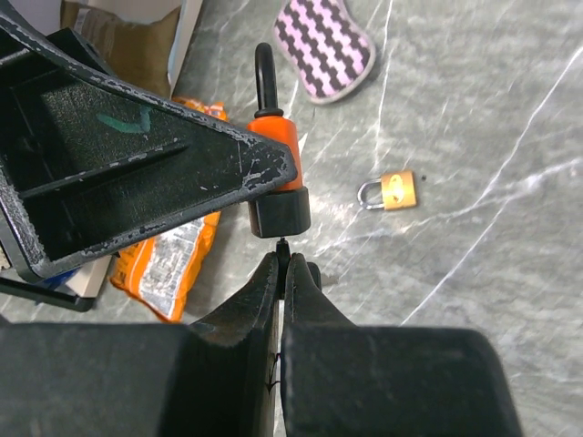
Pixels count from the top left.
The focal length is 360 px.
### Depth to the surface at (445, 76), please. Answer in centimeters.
~35.9 centimeters

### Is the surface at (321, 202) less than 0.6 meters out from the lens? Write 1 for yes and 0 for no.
1

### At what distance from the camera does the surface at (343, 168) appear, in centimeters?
~39.2 centimeters

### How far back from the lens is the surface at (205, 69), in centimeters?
~49.9 centimeters

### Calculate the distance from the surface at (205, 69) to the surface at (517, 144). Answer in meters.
~0.399 meters

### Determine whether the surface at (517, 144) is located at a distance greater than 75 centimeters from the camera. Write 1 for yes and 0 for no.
0

